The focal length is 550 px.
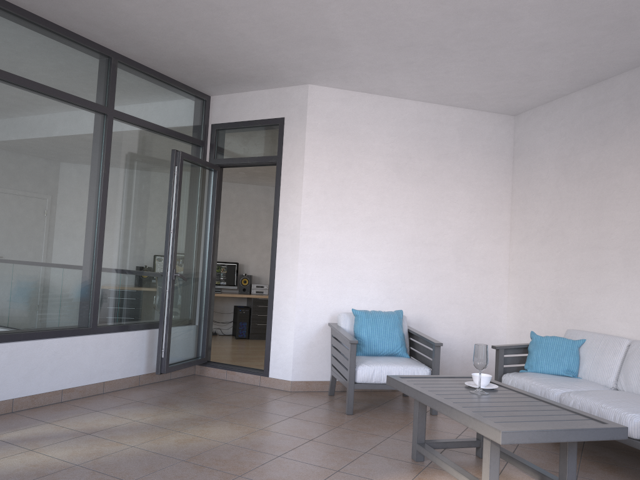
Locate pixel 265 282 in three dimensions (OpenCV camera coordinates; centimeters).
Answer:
(-99, 77, 1000)

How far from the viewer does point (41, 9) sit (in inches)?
157

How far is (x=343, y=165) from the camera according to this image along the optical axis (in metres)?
5.35

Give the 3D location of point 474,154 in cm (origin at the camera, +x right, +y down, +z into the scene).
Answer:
(160, -90, 577)

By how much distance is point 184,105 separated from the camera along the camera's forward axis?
218 inches

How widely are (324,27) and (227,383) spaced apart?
3341 millimetres

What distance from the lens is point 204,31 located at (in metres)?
4.22

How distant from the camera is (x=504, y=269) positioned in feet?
19.1

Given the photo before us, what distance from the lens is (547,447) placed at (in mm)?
3848

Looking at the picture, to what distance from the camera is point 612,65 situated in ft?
14.5

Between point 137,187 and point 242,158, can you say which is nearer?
point 137,187

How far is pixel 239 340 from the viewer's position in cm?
910

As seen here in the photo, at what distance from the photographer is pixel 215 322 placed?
31.8ft

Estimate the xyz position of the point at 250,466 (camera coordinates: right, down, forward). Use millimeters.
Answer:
(-395, 1295, 3168)

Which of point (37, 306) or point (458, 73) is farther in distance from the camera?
point (458, 73)

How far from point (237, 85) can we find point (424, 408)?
3560mm

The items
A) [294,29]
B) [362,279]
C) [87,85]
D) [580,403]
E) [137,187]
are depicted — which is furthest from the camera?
[362,279]

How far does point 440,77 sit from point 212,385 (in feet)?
11.5

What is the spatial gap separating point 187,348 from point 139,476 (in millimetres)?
2429

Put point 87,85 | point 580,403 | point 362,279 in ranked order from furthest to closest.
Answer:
point 362,279, point 87,85, point 580,403

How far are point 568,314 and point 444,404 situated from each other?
2.57 metres

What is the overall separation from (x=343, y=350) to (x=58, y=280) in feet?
7.70

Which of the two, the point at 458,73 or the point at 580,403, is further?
the point at 458,73
